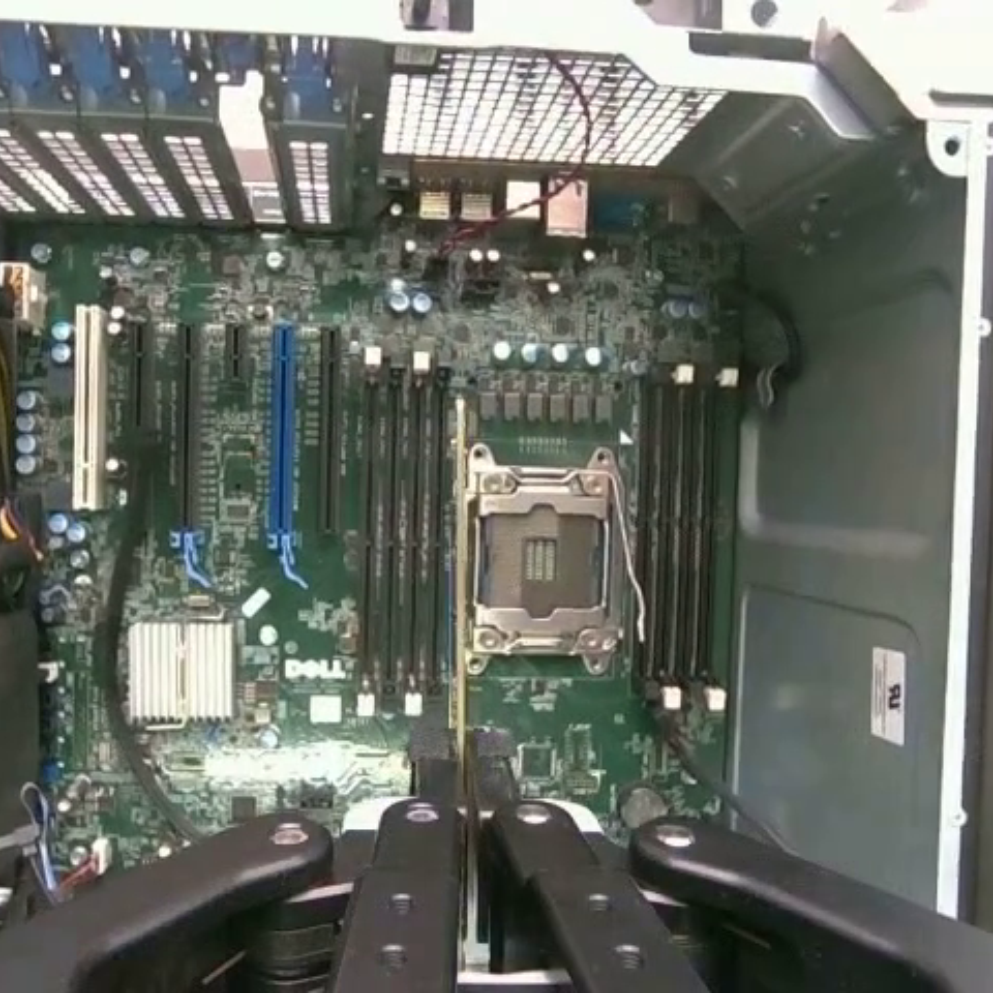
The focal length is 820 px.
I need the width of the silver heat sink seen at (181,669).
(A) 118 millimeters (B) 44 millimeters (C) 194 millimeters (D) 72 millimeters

B

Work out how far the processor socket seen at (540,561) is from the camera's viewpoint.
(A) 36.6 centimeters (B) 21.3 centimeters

A

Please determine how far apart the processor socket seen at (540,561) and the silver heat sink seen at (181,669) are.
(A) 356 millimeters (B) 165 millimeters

B

